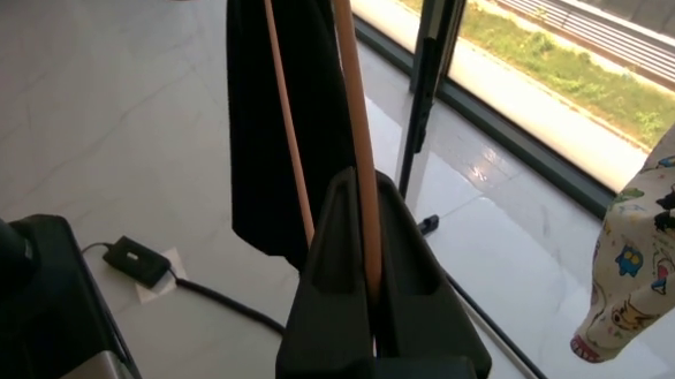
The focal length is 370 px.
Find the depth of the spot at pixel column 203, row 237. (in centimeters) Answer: Depth: 111.8 cm.
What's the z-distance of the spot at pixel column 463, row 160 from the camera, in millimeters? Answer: Approximately 1156 mm.
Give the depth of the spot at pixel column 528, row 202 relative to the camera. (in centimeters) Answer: 104.0 cm, roughly.
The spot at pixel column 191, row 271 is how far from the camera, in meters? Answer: Roughly 1.058 m from the viewpoint.
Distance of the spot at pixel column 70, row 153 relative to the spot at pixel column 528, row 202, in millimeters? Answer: Straight line: 1563 mm.
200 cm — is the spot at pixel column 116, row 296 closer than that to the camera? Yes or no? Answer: yes
